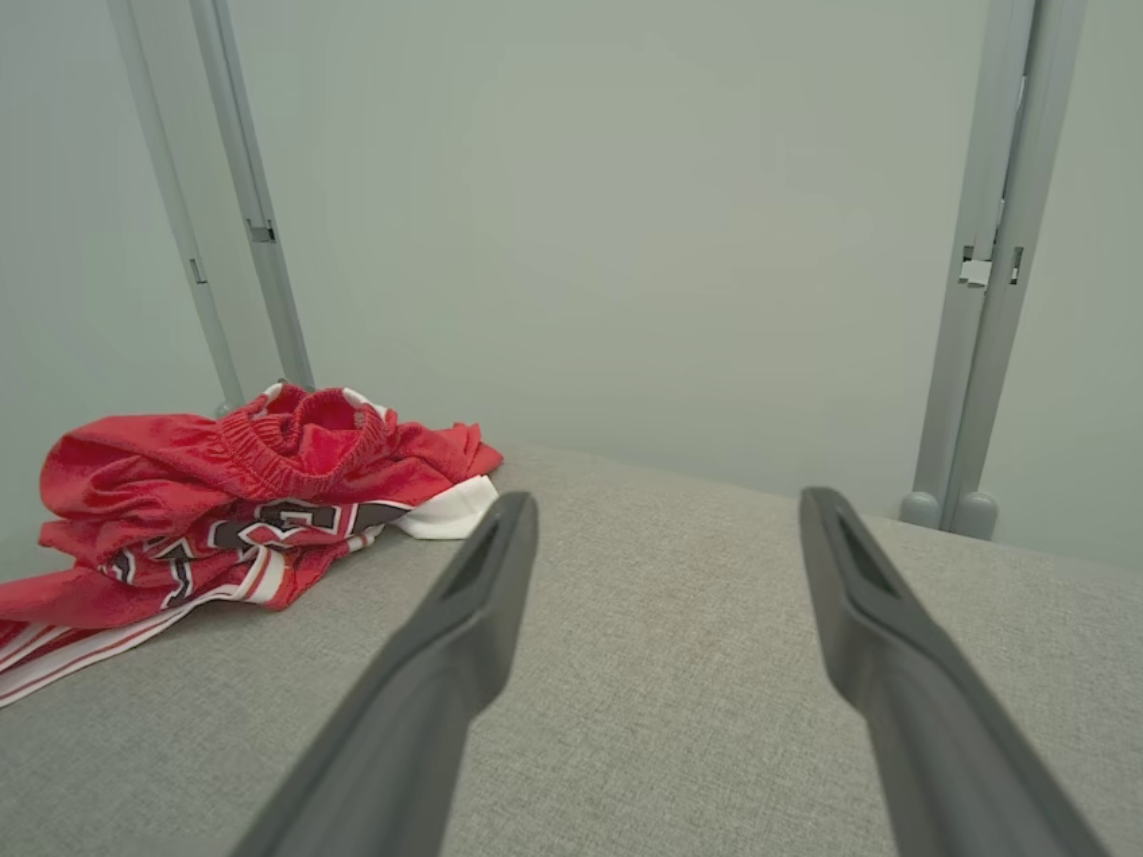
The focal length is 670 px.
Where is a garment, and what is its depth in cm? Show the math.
Location: (185, 512)
Edge pixels: (112, 417), (189, 612)
Size in pixels = sqrt((189 - 112)^2 + (612 - 417)^2) = 210 px
Real size: about 10.8 cm
Depth = focal length * real size / size in pixels = 670 * 10.8 / 210 = 34.5 cm
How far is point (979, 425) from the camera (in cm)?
67.3
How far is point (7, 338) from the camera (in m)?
0.731
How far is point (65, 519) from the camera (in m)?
0.334
